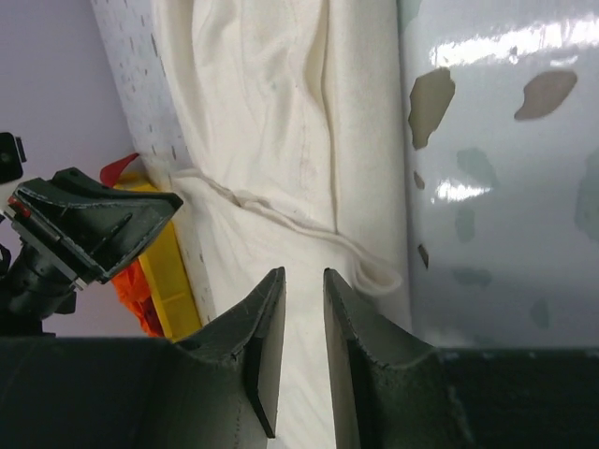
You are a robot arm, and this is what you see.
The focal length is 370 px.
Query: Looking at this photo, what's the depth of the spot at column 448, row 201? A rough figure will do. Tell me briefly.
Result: I'd estimate 0.11 metres.
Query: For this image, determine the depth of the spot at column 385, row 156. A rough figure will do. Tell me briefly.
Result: The spot at column 385, row 156 sits about 0.12 metres away.
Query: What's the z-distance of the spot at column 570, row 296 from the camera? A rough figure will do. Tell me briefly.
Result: That's 0.09 metres.
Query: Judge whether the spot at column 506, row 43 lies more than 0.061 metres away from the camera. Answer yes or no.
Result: yes
